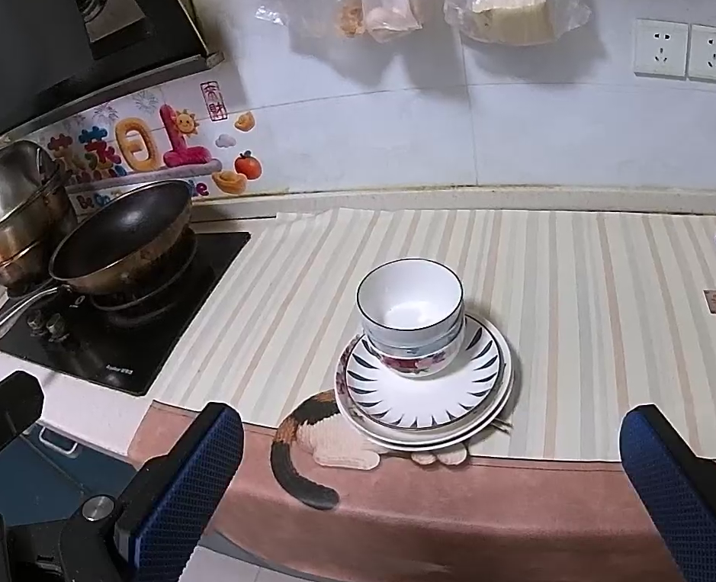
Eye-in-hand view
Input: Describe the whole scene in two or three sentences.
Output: A kitchen counter is covered with a striped cloth that has a brown front edge and a picture of a cat, and a stack of bowls and plates sits on it. To the left, a dark frying pan rests on a black stove beside some metal pots, below colourful wall stickers. Two dark blue gripper fingers reach in from the left and right, and plastic bags hang against the tiled wall at the top.
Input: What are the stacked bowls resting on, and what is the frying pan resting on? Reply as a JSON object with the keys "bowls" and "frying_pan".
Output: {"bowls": "stacked plates", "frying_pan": "black stove"}
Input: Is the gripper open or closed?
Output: Wide open
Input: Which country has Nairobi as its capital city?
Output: Kenya
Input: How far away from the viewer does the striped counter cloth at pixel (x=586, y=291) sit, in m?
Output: 0.615
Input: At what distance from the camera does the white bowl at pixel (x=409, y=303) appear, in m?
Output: 0.555
